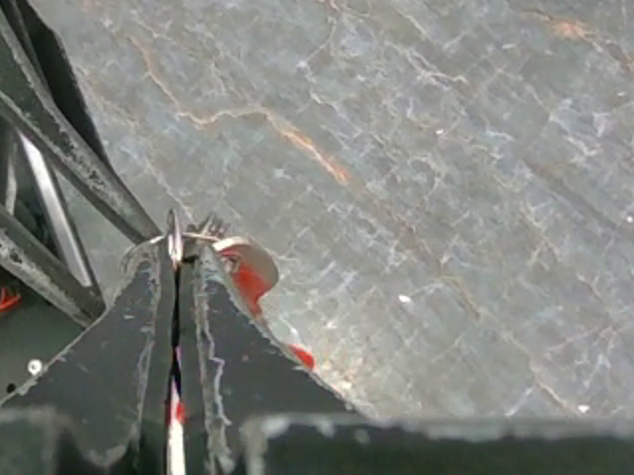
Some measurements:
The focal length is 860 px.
(1) Depth to pixel (191, 167), please. A rough figure will do. Tell me briefly.
Solution: It's roughly 0.54 m from the lens.
(2) Does pixel (8, 98) or pixel (175, 104) sit farther from the camera? Tell me briefly.
Solution: Pixel (175, 104) lies farther out.
(3) Can you tell how far pixel (197, 56) is from the camera? A rough figure will do. Tell me briefly.
Solution: That's 0.57 m.
(4) Need depth of pixel (587, 392) from the camera. A rough figure will do. Tell me briefly.
Solution: It's about 0.48 m away.
